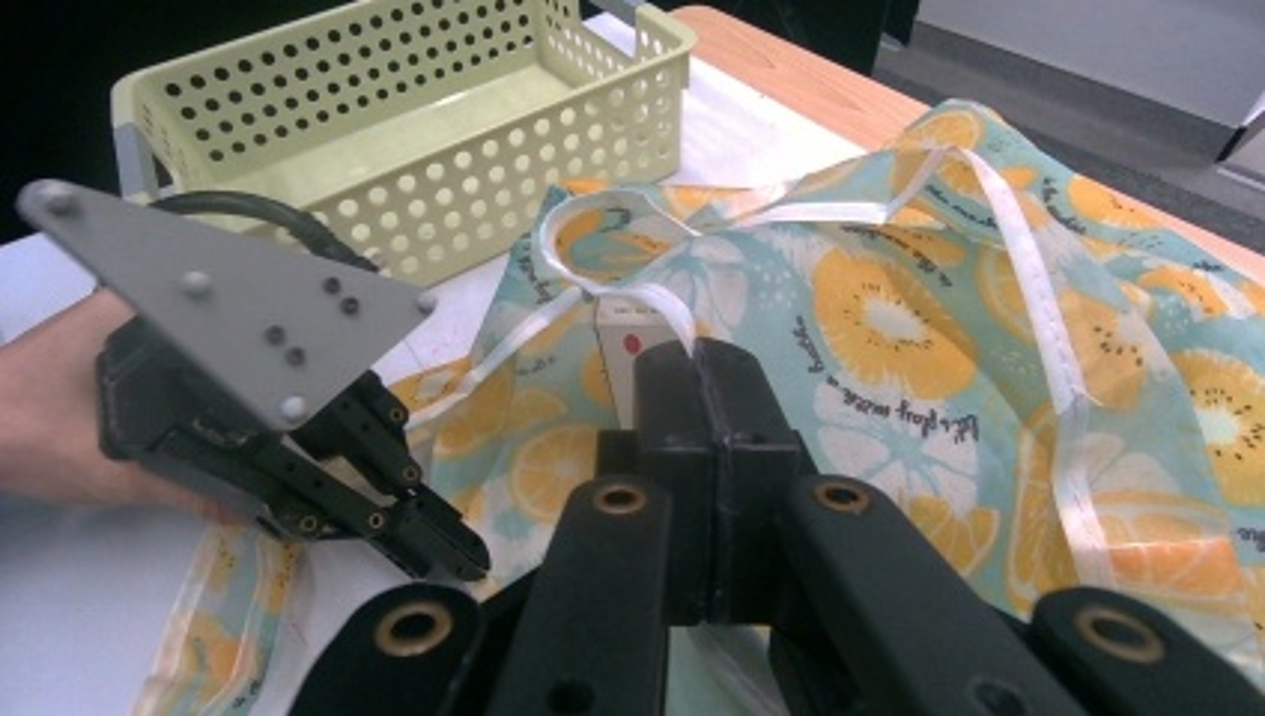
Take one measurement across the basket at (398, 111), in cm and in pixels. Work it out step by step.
Physical size ≈ 31.0 cm
Edges: (117, 143), (678, 143)
Size in pixels = 678 - 117 = 561 px
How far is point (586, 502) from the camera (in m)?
0.071
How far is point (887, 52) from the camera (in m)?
1.761
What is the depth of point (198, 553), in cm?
25.2
